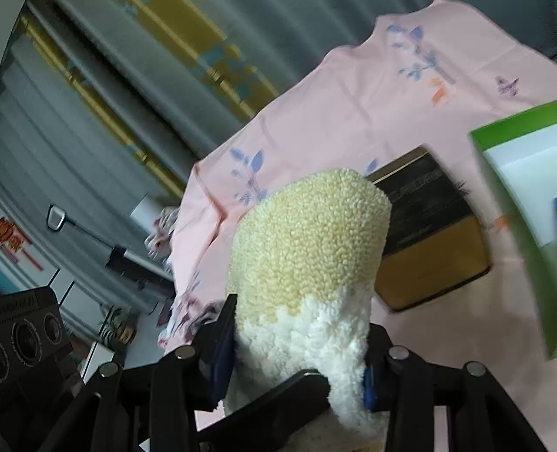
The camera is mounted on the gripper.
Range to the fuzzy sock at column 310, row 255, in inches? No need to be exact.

3

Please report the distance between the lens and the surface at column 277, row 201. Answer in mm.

105

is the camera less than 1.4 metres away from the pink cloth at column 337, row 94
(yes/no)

Yes

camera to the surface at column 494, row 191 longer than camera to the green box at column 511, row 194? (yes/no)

Yes

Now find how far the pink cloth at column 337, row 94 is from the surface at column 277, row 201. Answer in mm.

605

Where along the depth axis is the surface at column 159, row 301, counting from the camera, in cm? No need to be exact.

204

